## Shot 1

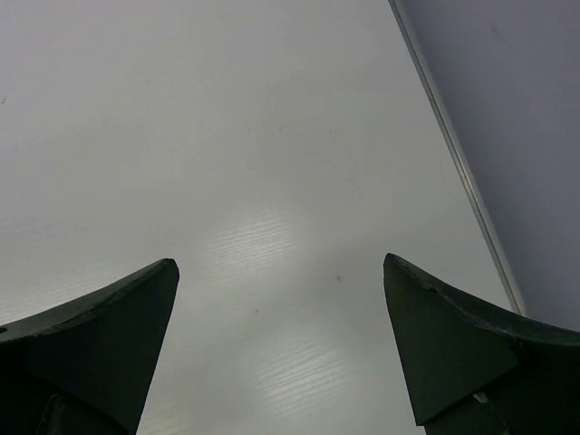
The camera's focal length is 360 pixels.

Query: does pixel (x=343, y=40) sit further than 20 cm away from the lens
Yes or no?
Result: yes
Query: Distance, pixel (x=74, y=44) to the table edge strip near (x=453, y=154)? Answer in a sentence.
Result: The actual distance between pixel (x=74, y=44) and the table edge strip near (x=453, y=154) is close to 44.3 cm.
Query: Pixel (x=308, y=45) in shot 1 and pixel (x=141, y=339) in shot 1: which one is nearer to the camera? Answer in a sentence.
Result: Between pixel (x=141, y=339) in shot 1 and pixel (x=308, y=45) in shot 1, the nearer to the camera turns out to be pixel (x=141, y=339) in shot 1.
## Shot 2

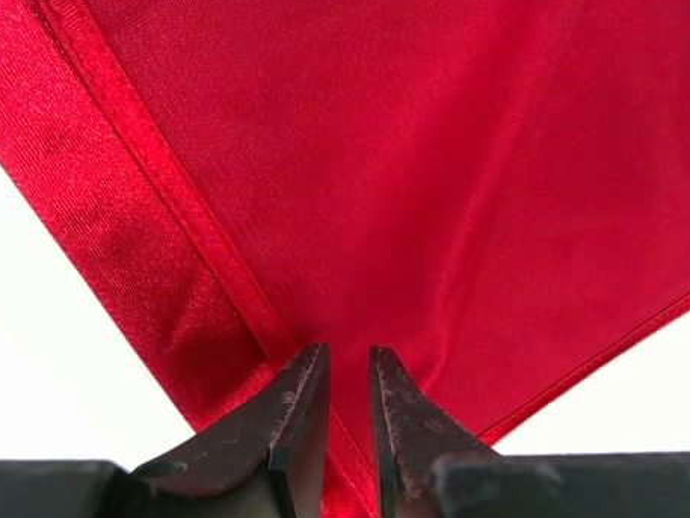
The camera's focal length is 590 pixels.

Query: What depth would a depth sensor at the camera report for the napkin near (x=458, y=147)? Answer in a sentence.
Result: The z-distance from the camera to the napkin near (x=458, y=147) is 16.7 cm.
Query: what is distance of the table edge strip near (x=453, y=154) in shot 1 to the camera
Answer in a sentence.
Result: From the lens, the table edge strip near (x=453, y=154) in shot 1 is about 44.6 cm away.
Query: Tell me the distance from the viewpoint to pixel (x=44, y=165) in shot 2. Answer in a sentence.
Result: The camera sees pixel (x=44, y=165) in shot 2 at a depth of 13.1 cm.
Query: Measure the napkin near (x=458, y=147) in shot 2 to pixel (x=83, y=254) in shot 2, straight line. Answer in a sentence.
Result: The 3D distance between the napkin near (x=458, y=147) in shot 2 and pixel (x=83, y=254) in shot 2 comes to 10.1 cm.
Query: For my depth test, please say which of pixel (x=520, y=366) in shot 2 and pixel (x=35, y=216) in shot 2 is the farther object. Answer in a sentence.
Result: For pixel (x=520, y=366) in shot 2 versus pixel (x=35, y=216) in shot 2, the deeper object is pixel (x=520, y=366) in shot 2.
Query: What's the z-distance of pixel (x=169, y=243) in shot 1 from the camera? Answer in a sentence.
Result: Along the camera's viewing axis, pixel (x=169, y=243) in shot 1 is 34.3 cm out.
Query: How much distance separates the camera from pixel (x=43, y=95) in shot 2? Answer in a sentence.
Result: Seen from the camera, pixel (x=43, y=95) in shot 2 lies at a depth of 12.6 cm.
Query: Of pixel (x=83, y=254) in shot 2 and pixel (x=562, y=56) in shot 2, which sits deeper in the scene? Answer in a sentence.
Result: Of pixel (x=83, y=254) in shot 2 and pixel (x=562, y=56) in shot 2, the more remote from the camera is pixel (x=562, y=56) in shot 2.
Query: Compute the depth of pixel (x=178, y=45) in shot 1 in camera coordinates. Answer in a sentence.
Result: The range from the camera to pixel (x=178, y=45) in shot 1 is 38.7 cm.
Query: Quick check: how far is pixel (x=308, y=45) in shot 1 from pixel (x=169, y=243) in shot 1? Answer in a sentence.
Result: In the real scene, pixel (x=308, y=45) in shot 1 and pixel (x=169, y=243) in shot 1 are separated by 28.1 cm, point to point.
